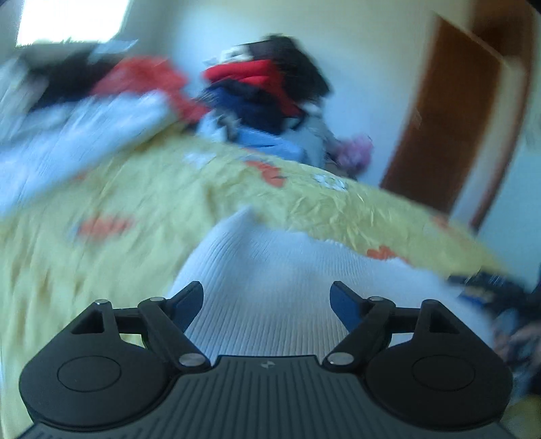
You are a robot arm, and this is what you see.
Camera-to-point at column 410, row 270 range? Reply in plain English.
The point at column 410, row 270 has a depth from the camera of 33.8 centimetres.
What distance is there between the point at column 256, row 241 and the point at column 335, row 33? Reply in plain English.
The distance of the point at column 256, row 241 from the point at column 335, row 33 is about 233.5 centimetres.
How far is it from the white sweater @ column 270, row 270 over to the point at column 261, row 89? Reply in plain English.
The distance from the white sweater @ column 270, row 270 to the point at column 261, row 89 is 146.7 centimetres.
